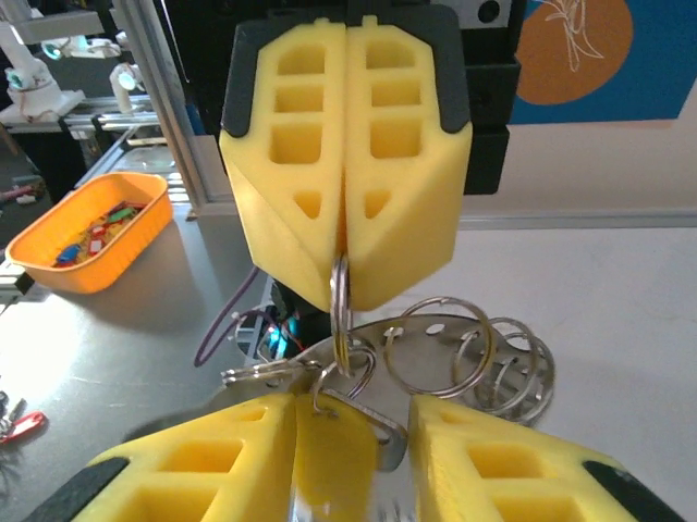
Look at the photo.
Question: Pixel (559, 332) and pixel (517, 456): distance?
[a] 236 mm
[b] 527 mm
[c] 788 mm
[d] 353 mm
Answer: b

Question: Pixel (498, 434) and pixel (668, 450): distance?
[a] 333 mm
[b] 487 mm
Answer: b

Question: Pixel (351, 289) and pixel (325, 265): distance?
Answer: 7 mm

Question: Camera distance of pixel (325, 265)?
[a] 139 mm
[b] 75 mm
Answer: b

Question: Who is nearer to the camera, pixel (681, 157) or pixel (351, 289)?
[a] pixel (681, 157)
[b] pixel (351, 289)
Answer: b

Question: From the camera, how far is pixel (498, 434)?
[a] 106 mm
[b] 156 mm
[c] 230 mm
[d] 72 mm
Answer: d

